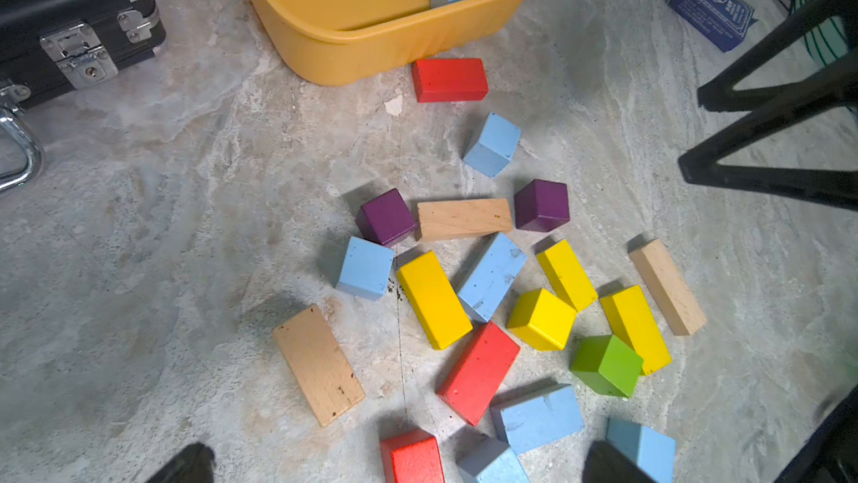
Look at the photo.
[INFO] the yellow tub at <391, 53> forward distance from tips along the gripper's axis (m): 0.236
